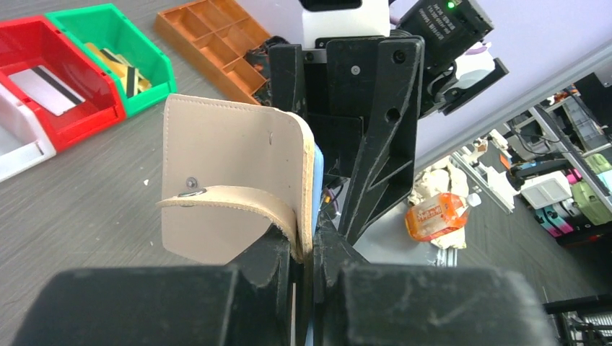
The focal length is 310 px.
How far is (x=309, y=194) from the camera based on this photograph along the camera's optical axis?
104 mm

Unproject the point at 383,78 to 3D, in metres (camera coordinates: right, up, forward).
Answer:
(0.045, 0.055, 0.179)

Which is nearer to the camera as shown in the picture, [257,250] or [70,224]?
[257,250]

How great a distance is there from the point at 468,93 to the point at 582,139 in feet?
16.440

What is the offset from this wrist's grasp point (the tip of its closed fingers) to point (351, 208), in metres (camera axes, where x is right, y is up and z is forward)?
(0.027, -0.001, 0.023)

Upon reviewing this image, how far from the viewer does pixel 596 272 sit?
192.02 inches

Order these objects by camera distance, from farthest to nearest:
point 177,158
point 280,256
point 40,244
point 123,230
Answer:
point 123,230 → point 40,244 → point 177,158 → point 280,256

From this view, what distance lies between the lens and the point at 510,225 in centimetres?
382.1

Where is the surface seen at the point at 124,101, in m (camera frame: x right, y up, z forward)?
(-0.301, 0.121, 0.513)

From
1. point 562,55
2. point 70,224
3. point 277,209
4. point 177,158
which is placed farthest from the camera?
point 562,55

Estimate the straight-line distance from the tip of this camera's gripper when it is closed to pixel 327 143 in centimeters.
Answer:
9.4

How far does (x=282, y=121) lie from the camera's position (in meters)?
0.119

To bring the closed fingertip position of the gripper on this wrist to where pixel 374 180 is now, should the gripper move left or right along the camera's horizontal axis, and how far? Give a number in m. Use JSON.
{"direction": "right", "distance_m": 0.044}

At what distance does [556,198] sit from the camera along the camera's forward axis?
408.0cm

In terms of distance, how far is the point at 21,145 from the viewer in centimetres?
43.6

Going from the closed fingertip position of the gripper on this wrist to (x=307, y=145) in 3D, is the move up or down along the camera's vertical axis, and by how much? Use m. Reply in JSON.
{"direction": "up", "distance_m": 0.028}

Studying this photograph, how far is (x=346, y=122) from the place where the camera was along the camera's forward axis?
0.713 ft

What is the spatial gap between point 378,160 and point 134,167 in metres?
0.476

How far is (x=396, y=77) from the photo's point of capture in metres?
0.176

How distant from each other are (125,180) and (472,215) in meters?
3.490

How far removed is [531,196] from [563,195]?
339 mm

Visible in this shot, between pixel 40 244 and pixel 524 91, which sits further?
pixel 524 91

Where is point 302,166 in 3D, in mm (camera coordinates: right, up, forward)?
(-1, 3, 104)

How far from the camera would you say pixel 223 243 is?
0.148 metres

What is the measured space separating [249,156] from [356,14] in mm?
127

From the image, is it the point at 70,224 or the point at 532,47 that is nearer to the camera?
the point at 70,224

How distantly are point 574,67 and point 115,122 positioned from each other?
904 mm
